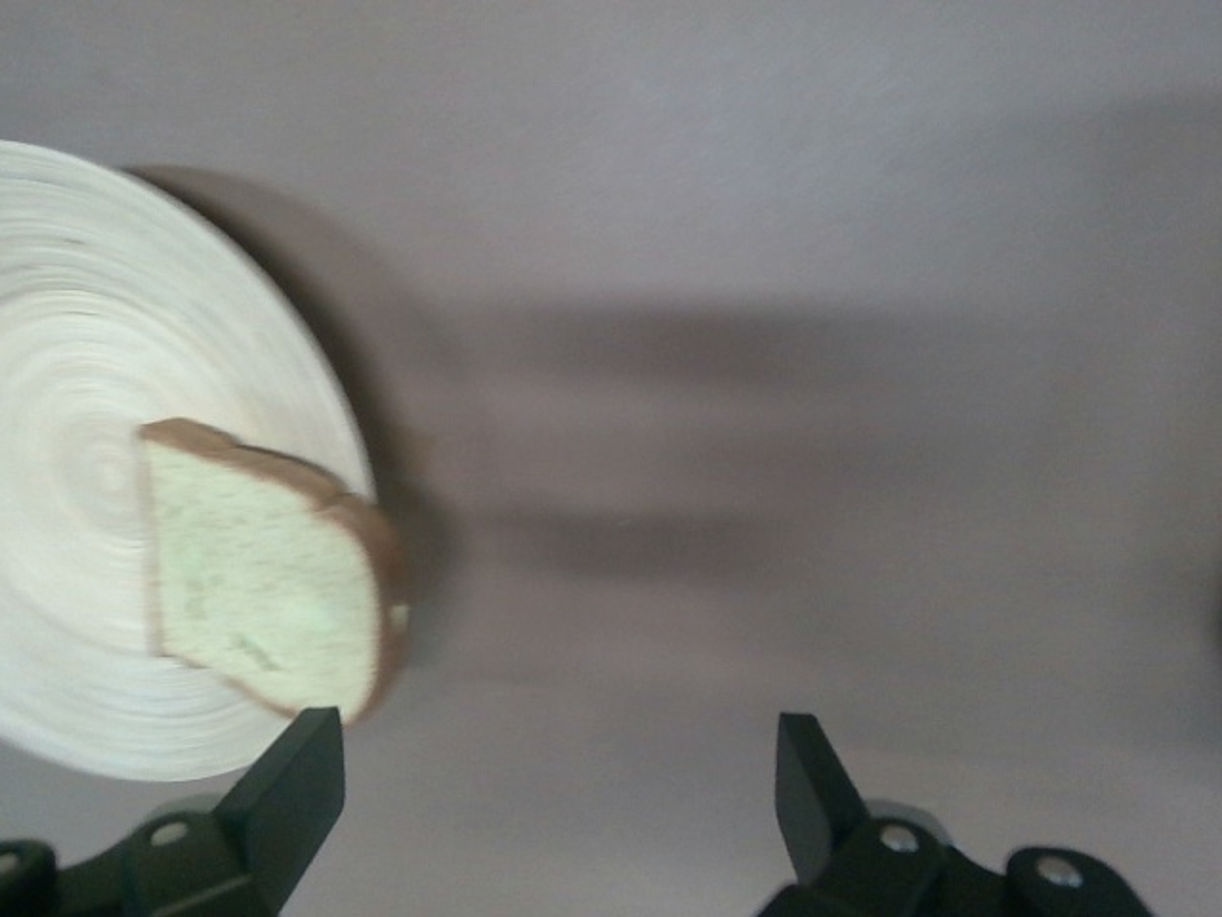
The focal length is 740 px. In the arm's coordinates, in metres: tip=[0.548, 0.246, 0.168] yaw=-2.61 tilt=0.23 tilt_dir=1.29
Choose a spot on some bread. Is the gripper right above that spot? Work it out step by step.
Bread: pixel (277, 568)
Going straight down, the gripper lands at: (652, 493)
Gap right in the image ≈ -0.148 m
Gap up in the image ≈ -0.021 m
Image right, in the arm's axes = (cos(yaw), sin(yaw)) = (cos(-2.61), sin(-2.61)) = (-0.862, -0.507)
Image up, in the arm's axes = (-sin(yaw), cos(yaw)) = (0.507, -0.862)
Move = gap right × image right + gap up × image up = -0.148 × (-0.862, -0.507) + (-0.021) × (0.507, -0.862) = (0.117, 0.093) m
Target = tip + move = (0.548, 0.246) + (0.117, 0.093) = (0.665, 0.339) m
Length of the move = √(0.117² + 0.093²) = 0.149 m
Lined up (within 0.02 m)? 0.149 ≥ 0.02, so no
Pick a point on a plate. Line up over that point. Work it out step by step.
Plate: pixel (138, 319)
Going straight down, the gripper lands at: (652, 493)
Gap right in the image ≈ -0.222 m
Gap up in the image ≈ 0.077 m
Image right, in the arm's axes = (cos(yaw), sin(yaw)) = (cos(-2.61), sin(-2.61)) = (-0.862, -0.507)
Image up, in the arm's axes = (-sin(yaw), cos(yaw)) = (0.507, -0.862)
Move = gap right × image right + gap up × image up = -0.222 × (-0.862, -0.507) + 0.077 × (0.507, -0.862) = (0.230, 0.046) m
Target = tip + move = (0.548, 0.246) + (0.230, 0.046) = (0.778, 0.292) m
Length of the move = √(0.230² + 0.046²) = 0.235 m
Lined up before the move (within 0.02 m)? 0.235 ≥ 0.02, so no
